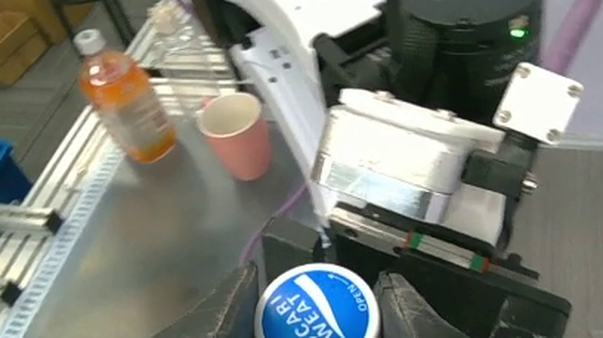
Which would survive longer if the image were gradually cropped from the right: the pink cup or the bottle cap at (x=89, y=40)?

The bottle cap.

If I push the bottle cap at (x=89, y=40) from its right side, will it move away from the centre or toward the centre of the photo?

Away from the centre.

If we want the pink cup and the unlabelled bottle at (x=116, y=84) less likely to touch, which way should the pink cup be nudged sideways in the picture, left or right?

Right.

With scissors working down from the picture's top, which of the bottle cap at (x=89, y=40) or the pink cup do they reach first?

The bottle cap.

